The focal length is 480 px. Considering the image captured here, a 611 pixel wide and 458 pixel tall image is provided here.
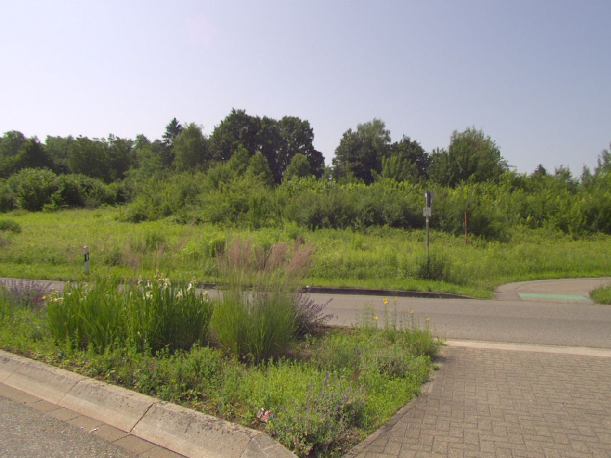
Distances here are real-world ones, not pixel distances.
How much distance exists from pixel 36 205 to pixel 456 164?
37475 mm

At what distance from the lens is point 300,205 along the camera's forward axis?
25.7m

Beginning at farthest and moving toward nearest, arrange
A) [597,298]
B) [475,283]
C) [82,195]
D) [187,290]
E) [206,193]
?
[82,195], [206,193], [475,283], [187,290], [597,298]

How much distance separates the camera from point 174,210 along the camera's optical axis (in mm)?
30956

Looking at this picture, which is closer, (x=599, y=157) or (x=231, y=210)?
(x=231, y=210)

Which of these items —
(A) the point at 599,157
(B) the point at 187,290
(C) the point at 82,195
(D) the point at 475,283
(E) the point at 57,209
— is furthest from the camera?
(A) the point at 599,157

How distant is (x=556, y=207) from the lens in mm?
25873

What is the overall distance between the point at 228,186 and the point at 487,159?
32.7m

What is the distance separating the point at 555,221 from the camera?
23989mm

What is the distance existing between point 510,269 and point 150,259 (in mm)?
12759

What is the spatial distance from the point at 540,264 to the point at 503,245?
4.91 meters

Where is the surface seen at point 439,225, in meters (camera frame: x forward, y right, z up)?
(24.46, 6.86, 0.16)

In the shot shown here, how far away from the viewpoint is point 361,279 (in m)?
13.7

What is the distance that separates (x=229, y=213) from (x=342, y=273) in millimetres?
17098

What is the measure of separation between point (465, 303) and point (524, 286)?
5405mm

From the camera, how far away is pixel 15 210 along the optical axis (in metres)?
46.9

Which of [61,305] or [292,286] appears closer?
[61,305]

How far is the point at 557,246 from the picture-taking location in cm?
2233

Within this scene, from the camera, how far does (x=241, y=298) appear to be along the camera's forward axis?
11510 mm

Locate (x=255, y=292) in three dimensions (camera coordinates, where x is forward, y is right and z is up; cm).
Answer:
(1264, -130, -161)

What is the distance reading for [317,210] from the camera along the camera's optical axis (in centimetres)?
2521

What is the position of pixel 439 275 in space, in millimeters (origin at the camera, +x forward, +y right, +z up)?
(13320, 3736, -1268)

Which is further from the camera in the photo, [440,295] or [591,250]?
[591,250]
